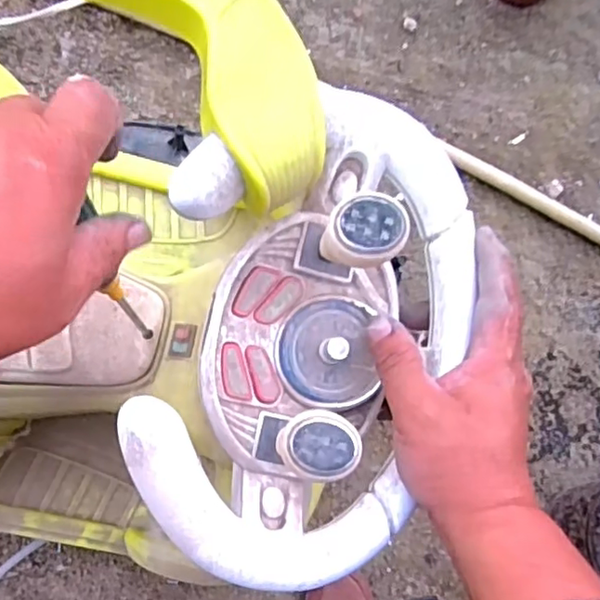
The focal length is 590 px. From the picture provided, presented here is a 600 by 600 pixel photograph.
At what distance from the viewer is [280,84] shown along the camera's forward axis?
33.5 cm

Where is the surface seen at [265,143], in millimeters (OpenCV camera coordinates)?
(-22, -74, 325)

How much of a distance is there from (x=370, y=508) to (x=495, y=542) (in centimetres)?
6.9

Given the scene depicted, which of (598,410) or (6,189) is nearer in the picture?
(6,189)

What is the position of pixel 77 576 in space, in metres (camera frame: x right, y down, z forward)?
(-0.264, 0.327, 0.616)

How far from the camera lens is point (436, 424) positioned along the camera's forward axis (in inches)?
11.93

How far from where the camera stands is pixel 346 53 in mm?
930

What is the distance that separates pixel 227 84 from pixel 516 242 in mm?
671

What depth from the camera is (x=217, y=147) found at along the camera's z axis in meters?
0.329

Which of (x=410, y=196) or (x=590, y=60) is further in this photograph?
(x=590, y=60)

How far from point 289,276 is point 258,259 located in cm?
2.0

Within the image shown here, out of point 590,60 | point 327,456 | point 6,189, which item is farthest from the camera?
point 590,60

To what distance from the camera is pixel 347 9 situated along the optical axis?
94.5cm

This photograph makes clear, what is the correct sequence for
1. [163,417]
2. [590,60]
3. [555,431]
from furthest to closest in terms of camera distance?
[590,60] > [555,431] > [163,417]

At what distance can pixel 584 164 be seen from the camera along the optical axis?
0.968m

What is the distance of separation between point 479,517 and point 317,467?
0.087 meters

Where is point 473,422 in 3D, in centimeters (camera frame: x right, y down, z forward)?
(8.3, 6.4, 30.3)

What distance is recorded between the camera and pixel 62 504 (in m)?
0.590

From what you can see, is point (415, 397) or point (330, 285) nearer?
point (415, 397)

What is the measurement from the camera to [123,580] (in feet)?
2.056

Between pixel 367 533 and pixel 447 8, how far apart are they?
33.76 inches

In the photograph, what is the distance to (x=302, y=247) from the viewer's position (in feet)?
1.178

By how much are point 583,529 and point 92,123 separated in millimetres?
691
